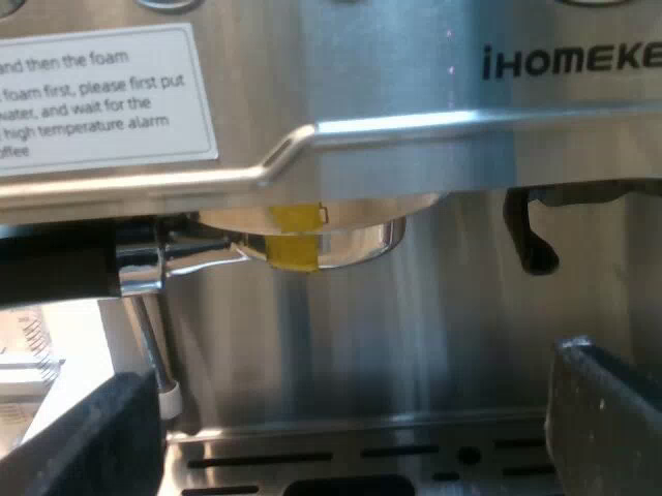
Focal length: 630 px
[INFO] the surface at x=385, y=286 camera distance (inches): 10.7
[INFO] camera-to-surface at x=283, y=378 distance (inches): 11.6
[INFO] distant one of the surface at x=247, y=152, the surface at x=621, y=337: surface at x=621, y=337
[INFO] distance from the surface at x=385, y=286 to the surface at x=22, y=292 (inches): 5.6
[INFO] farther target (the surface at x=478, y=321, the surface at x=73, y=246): surface at x=478, y=321
